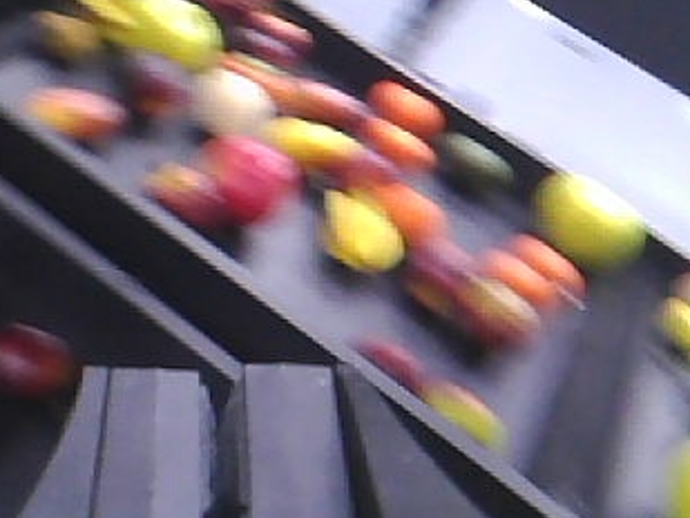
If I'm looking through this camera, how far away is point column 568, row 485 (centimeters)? 112 cm.
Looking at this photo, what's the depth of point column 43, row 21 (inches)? 55 in or so.
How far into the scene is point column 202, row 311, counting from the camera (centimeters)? Approximately 106 cm.
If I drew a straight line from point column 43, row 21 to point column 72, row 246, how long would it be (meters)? Just about 0.55 m.
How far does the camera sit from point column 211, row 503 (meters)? Point column 211, row 503 sits about 0.10 m away.
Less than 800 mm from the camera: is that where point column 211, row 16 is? no
